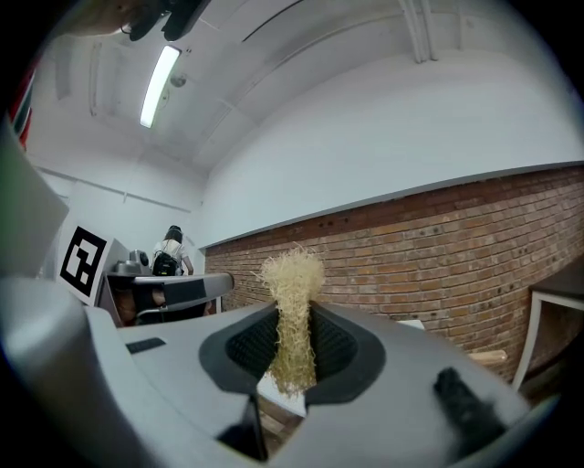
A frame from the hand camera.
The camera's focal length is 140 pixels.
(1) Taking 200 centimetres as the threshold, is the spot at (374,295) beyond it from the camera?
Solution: no
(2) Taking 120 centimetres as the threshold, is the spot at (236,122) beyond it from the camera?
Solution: yes
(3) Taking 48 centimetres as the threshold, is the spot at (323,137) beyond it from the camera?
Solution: yes
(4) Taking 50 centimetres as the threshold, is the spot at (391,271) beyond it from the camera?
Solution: yes
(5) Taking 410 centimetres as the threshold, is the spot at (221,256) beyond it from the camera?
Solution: no
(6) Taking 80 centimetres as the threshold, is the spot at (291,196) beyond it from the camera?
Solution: yes
